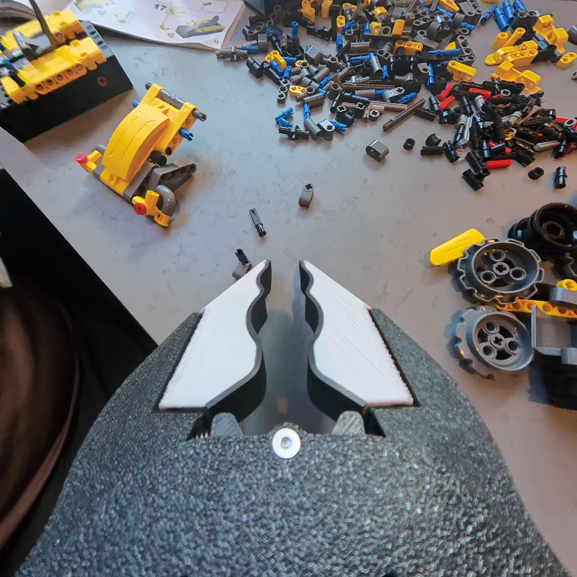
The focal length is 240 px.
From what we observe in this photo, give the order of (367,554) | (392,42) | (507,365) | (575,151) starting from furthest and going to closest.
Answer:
(392,42) > (575,151) > (507,365) > (367,554)

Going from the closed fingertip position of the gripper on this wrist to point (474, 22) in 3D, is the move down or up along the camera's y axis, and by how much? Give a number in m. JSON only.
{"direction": "up", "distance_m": 0.224}

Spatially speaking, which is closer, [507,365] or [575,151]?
[507,365]

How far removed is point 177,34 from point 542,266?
1.182 feet

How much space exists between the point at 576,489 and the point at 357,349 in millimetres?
148

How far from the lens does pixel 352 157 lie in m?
0.184

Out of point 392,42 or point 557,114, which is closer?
point 557,114

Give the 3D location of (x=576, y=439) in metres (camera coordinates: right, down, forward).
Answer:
(0.149, 0.078, 0.125)

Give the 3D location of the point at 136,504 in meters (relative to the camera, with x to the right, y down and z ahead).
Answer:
(-0.027, 0.038, 0.043)

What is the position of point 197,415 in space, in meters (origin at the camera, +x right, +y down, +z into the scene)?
(-0.023, 0.032, 0.060)

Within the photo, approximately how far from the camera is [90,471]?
5.0 cm

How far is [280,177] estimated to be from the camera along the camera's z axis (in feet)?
0.599

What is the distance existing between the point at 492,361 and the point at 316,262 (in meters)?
0.110

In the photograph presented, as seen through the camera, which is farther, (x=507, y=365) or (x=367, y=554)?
(x=507, y=365)

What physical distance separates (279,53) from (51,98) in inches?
7.48

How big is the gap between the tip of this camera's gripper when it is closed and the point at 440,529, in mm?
127

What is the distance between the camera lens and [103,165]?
0.166 m

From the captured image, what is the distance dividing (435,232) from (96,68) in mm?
288

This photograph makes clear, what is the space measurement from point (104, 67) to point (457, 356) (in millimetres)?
333

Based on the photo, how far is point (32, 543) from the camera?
0.618ft

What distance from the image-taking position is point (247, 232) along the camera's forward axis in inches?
6.72

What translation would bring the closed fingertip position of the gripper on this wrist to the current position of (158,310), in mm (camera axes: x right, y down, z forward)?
(-84, 28, 4)

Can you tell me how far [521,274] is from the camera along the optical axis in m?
0.135

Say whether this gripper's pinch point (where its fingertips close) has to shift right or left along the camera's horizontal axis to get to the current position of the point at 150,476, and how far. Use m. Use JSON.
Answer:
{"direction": "left", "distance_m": 0.026}

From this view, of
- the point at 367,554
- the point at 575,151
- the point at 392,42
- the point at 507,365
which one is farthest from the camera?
the point at 392,42

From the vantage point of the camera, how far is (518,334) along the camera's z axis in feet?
0.429

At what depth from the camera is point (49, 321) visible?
0.856 ft
